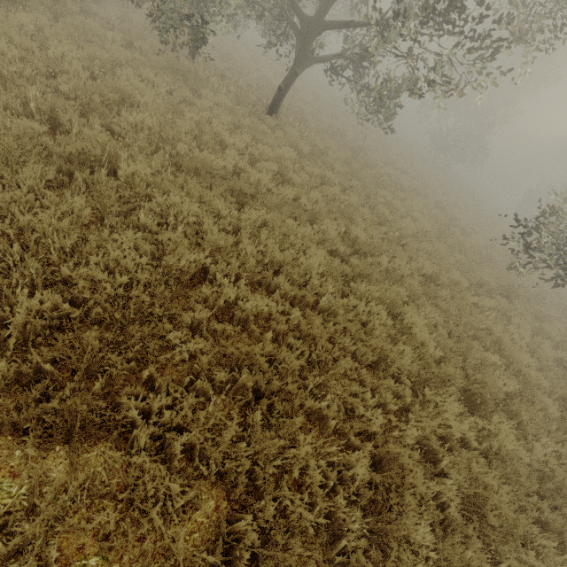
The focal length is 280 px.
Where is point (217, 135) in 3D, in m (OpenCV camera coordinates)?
(-1.80, -4.04, 7.72)

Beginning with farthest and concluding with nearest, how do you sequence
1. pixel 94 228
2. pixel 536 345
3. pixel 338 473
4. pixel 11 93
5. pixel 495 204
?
pixel 495 204 → pixel 536 345 → pixel 11 93 → pixel 94 228 → pixel 338 473

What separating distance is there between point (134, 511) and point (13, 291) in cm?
251

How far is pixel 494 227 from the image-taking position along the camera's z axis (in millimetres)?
21500

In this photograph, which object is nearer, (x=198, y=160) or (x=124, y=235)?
(x=124, y=235)

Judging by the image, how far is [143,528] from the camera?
2152 mm

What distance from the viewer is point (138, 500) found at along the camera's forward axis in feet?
7.32

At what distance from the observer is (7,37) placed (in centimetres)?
512

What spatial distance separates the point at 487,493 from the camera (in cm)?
363

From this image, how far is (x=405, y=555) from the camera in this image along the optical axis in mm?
2754

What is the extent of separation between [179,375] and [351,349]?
8.61 ft

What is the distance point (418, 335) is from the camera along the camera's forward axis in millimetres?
5355

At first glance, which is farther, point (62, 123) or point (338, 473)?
point (62, 123)

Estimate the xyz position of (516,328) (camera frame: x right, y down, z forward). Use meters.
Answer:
(7.31, 1.40, 8.88)

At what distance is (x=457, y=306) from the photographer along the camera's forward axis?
297 inches

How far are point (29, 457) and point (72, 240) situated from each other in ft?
7.03

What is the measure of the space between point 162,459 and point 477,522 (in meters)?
3.93

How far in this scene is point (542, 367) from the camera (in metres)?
7.68

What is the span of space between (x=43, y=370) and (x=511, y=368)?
8.35 meters

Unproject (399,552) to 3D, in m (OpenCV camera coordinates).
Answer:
(1.12, 2.59, 2.73)

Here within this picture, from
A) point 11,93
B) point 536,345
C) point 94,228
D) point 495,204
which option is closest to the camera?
point 94,228

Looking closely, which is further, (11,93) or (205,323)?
(11,93)

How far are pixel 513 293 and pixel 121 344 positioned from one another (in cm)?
1283
